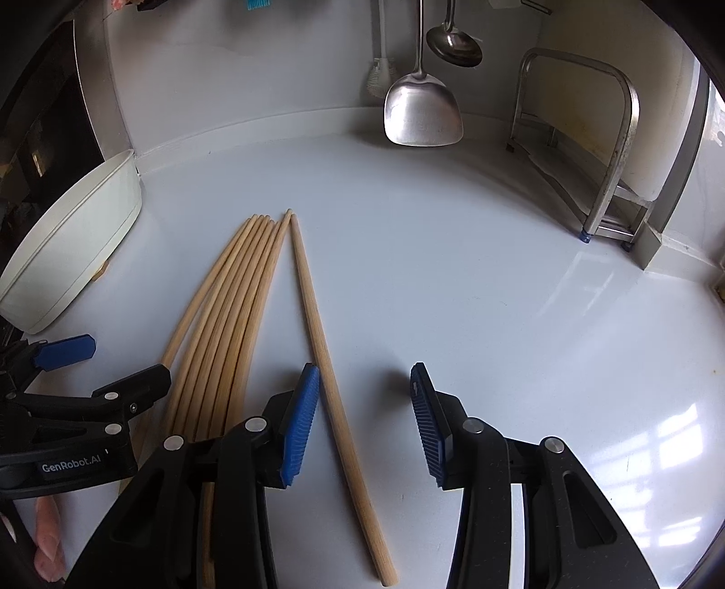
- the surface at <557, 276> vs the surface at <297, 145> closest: surface at <557, 276>
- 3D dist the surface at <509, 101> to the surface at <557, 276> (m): 0.308
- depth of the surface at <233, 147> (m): 0.357
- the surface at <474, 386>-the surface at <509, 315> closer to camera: surface at <474, 386>
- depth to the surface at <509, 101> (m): 0.279
